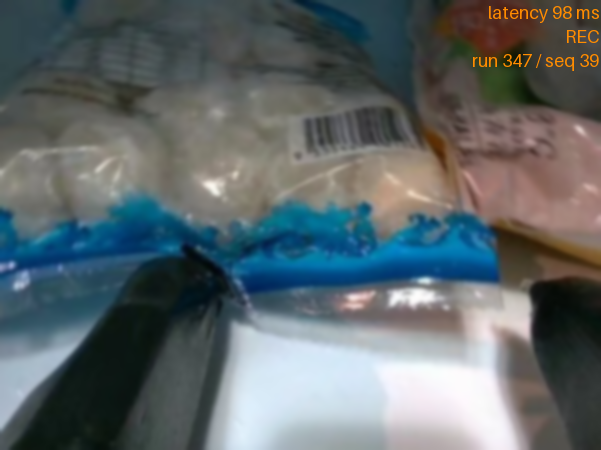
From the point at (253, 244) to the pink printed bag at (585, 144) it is 7.1 centimetres.
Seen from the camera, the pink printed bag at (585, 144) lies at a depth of 10.7 centimetres.
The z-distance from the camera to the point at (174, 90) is 11.6 centimetres.
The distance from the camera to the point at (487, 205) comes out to 10.1 centimetres.
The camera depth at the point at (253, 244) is 9.7 centimetres.
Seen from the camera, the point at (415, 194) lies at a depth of 10.0 centimetres.
